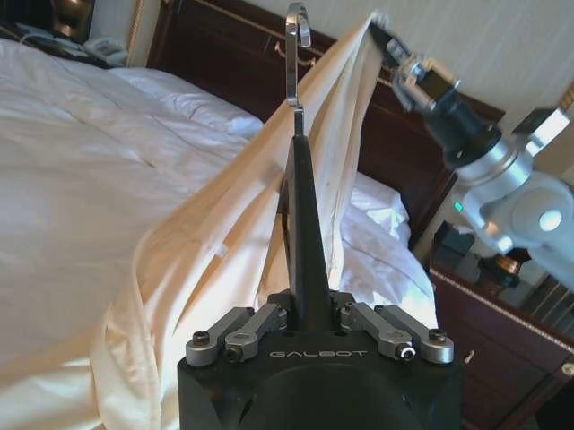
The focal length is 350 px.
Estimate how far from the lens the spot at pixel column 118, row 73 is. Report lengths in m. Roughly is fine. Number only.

1.72

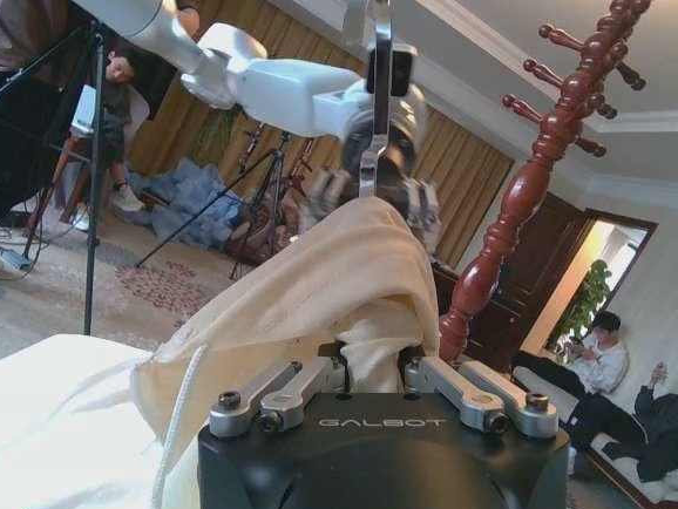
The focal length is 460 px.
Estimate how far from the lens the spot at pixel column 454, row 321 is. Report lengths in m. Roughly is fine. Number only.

1.01

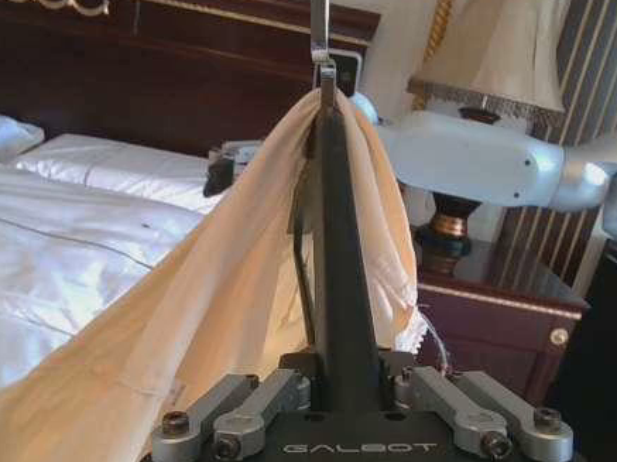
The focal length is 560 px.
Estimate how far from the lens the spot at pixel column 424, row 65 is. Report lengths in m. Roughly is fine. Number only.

1.54

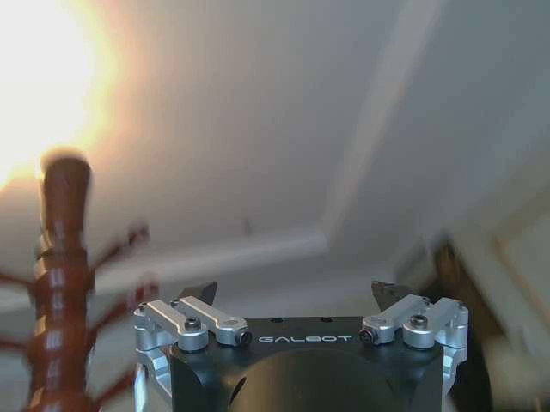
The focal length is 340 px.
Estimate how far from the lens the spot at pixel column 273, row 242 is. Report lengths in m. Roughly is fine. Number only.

2.15

